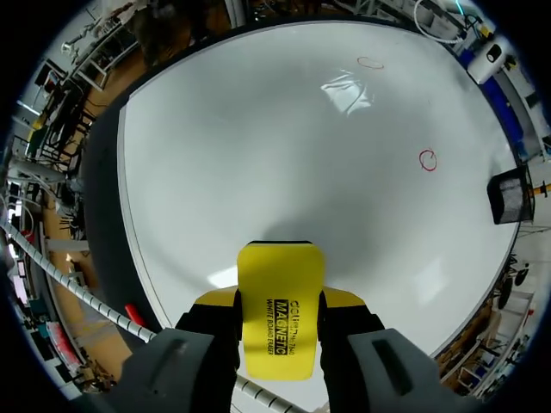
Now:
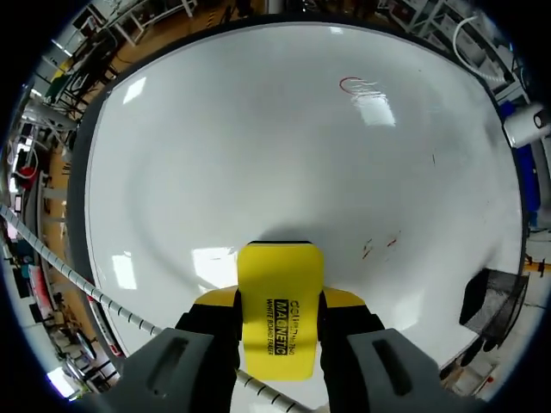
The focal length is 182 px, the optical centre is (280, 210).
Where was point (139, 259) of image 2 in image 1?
[233, 230]
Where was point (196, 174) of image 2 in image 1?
[287, 128]
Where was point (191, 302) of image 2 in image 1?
hidden
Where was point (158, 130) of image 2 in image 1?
[223, 105]
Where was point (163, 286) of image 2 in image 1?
hidden
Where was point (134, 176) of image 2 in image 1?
[205, 148]
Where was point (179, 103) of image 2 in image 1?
[237, 84]
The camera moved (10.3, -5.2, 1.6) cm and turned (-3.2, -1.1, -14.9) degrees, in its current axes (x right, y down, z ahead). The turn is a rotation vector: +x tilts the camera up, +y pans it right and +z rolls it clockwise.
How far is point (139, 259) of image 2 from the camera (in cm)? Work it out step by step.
Same point in image 1: (233, 230)
Lens distortion: too large to triangulate
Depth ≈ 13.9 cm
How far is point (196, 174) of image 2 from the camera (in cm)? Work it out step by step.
Same point in image 1: (287, 128)
Lens distortion: too large to triangulate
Depth ≈ 14.3 cm
